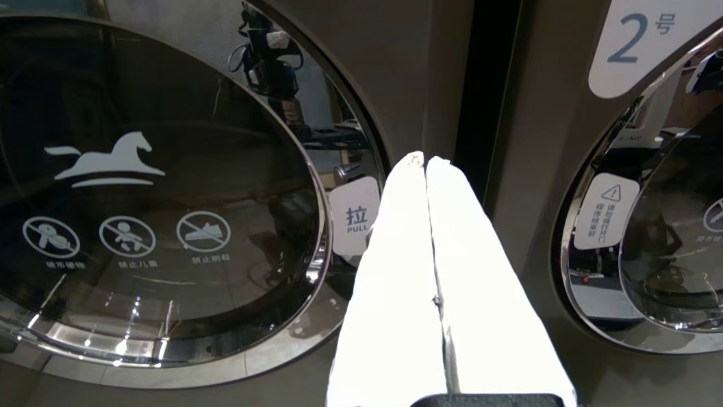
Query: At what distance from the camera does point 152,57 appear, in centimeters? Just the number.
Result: 36.7
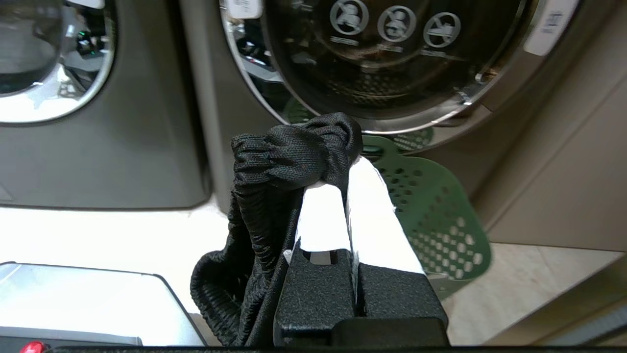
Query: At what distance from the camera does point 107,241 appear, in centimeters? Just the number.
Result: 79.9
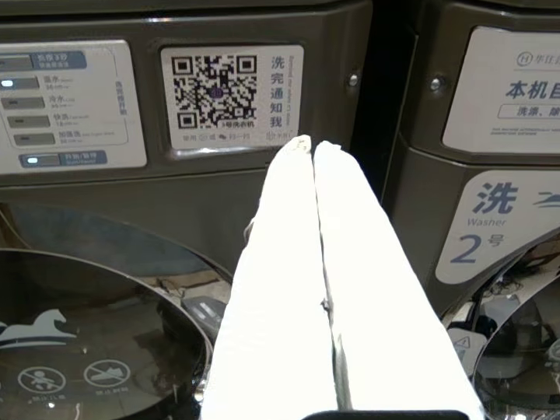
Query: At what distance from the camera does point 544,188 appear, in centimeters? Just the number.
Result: 46.3
